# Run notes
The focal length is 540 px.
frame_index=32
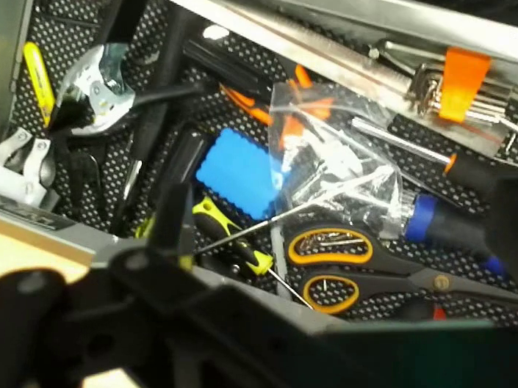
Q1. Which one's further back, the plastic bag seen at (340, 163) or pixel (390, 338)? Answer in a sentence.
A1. The plastic bag seen at (340, 163) is the more distant one.

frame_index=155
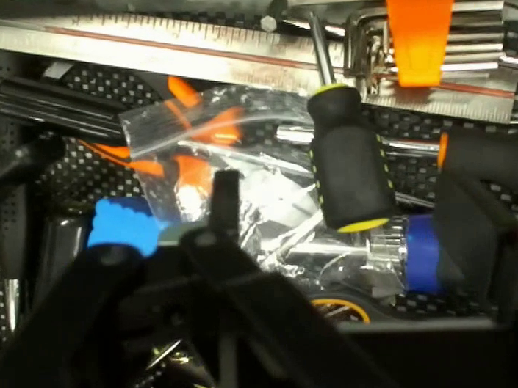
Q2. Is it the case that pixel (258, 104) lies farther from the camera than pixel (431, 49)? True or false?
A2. true

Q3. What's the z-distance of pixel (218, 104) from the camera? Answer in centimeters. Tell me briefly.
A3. Looks like 29.5 cm.

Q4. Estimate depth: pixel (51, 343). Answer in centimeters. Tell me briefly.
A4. 8.9 cm or so.

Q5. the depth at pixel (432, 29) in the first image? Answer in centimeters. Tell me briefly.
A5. 34.2 cm.

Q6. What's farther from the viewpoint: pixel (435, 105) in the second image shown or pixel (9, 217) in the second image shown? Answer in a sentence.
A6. Pixel (9, 217) in the second image shown is deeper.

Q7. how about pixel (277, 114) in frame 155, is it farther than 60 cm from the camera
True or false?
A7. false

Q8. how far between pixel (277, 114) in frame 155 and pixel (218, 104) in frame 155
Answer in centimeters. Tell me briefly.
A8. roughly 3.5 cm

